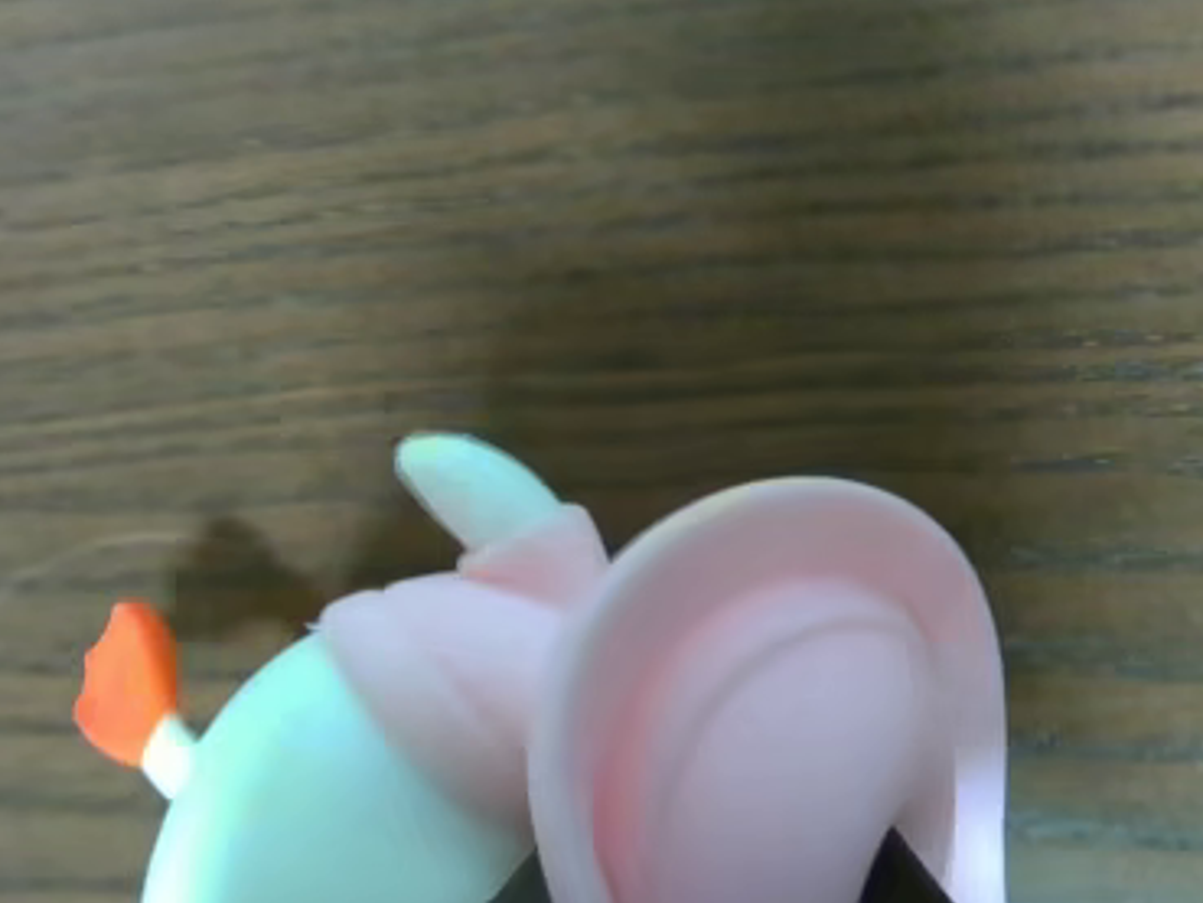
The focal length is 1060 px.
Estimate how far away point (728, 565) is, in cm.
9.1
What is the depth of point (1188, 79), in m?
0.126
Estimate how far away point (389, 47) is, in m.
0.137
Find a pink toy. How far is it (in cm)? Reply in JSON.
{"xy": [692, 709], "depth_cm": 8.7}
